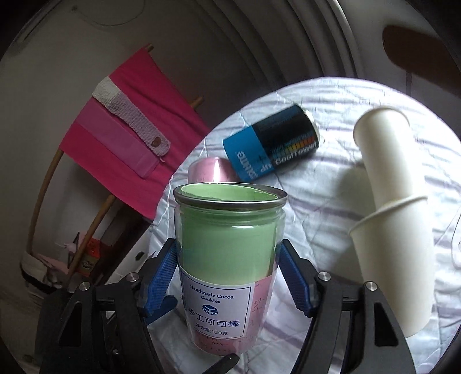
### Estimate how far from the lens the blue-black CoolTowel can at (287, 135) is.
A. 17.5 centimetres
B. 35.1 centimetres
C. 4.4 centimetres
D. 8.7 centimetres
A. 17.5 centimetres

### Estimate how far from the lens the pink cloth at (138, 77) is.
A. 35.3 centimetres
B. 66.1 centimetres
B. 66.1 centimetres

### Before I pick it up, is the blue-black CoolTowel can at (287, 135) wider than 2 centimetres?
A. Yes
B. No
A. Yes

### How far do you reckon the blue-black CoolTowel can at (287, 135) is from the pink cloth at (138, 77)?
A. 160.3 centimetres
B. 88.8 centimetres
B. 88.8 centimetres

